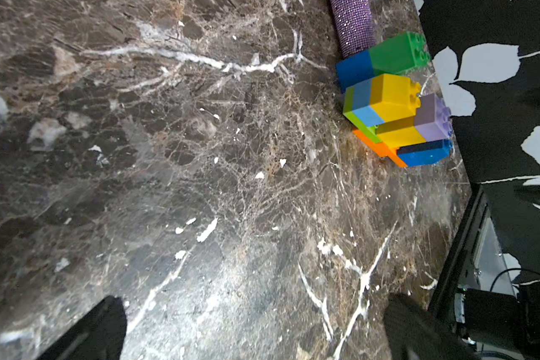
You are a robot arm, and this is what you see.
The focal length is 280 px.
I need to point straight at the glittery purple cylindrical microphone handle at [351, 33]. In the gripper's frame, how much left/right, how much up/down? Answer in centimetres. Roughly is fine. To center the glittery purple cylindrical microphone handle at [351, 33] on the tool axis, the gripper moves 11 centimetres right and 5 centimetres up.
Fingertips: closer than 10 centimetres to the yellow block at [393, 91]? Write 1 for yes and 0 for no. 0
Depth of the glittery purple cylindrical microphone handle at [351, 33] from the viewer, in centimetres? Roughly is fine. The glittery purple cylindrical microphone handle at [351, 33] sits about 31 centimetres away.
